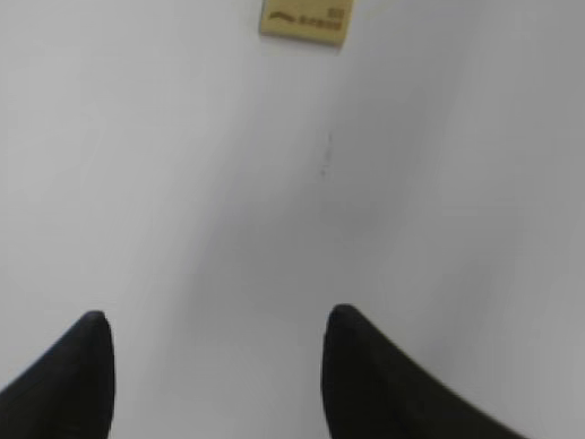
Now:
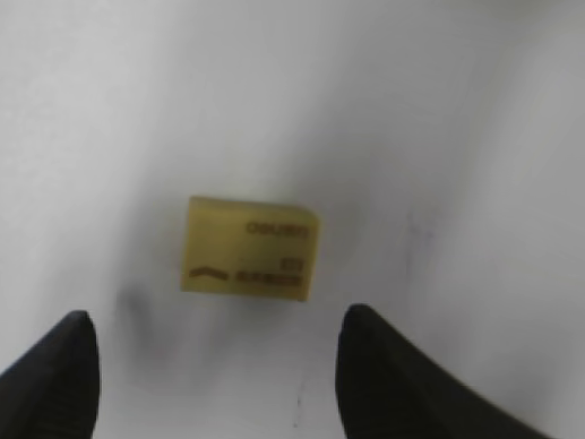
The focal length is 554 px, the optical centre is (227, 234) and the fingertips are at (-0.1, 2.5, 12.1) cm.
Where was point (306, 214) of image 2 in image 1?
out of view
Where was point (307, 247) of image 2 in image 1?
[346, 0]
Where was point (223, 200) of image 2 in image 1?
out of view
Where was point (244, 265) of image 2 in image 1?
[305, 11]
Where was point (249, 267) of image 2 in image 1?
[308, 13]
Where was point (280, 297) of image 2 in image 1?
[326, 37]
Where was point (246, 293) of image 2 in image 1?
[304, 33]
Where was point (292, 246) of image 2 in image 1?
out of view
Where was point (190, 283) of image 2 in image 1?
[269, 22]
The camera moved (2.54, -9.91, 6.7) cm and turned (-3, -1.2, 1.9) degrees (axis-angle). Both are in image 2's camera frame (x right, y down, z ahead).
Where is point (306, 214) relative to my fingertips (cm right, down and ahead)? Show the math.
Same point in image 1: out of view, so can't triangulate
Depth ~ 12.9 cm
Right of the camera = (x - centre x) * depth / focal length = (306 - 227) * 12.9 / 554 = 1.8 cm
Down from the camera = (y - centre y) * depth / focal length = (214 - 234) * 12.9 / 554 = -0.5 cm
Offset = (right, down, depth) - fingertips = (1.8, -0.5, 12.9) - (-0.1, 2.5, 12.1) = (1.9, -3.0, 0.8) cm
Would the fingertips close on that exact spot? no
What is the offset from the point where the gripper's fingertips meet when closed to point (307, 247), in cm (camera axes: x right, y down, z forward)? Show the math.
Same point in image 1: (346, 0)
Lens distortion: small
With the camera's turn undone = (346, 0) rotated by (3, 1.2, -1.9) degrees = (353, -40)
Disparity in y = -40 - 247 = -287 px
Pixels from centre = -40 - 234 = -274 px
Depth = (focal length * move down - pixels from centre * move ahead) / disparity = (554 * (-9.91) - (-274) * 6.7) / (-287) = (-5490.14 - (-1835.8)) / (-287) = -3654.34 / (-287) = 12.7 cm
Right of the camera = (x - centre x) * depth / focal length = (307 - 227) * 12.7 / 554 = 1.8 cm
Down from the camera = (y - centre y) * depth / focal length = (247 - 234) * 12.7 / 554 = 0.3 cm
Offset = (right, down, depth) - fingertips = (1.8, 0.3, 12.7) - (-0.1, 2.5, 12.1) = (1.9, -2.2, 0.6) cm
Would the fingertips close on that exact spot? no
